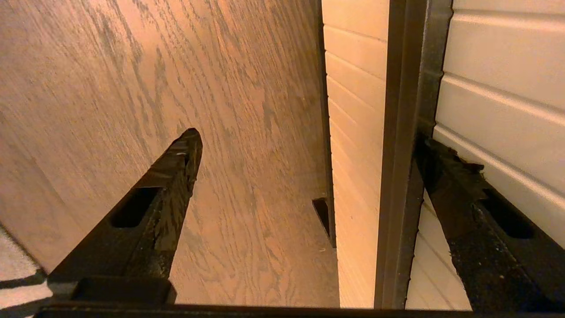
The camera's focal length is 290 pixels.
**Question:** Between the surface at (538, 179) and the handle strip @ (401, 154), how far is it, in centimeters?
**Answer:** Best guess: 5.5 cm.

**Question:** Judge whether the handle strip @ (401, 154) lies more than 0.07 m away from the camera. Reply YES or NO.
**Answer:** YES.

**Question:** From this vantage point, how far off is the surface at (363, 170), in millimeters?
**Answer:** Roughly 222 mm from the viewpoint.

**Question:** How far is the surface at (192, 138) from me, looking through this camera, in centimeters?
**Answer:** Depth: 12.6 cm.

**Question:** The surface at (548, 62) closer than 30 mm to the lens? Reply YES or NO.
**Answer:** NO.

